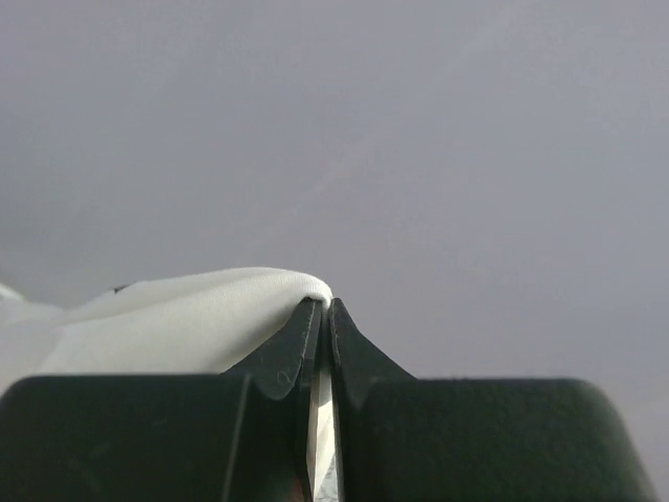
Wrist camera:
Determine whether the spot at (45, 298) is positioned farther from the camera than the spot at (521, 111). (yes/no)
Yes
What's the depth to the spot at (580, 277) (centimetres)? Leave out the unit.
55.6
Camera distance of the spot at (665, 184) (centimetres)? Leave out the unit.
45.4
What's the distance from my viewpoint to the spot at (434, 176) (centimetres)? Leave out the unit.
44.6
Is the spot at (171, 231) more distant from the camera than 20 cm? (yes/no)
Yes
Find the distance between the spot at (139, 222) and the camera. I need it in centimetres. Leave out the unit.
47.3
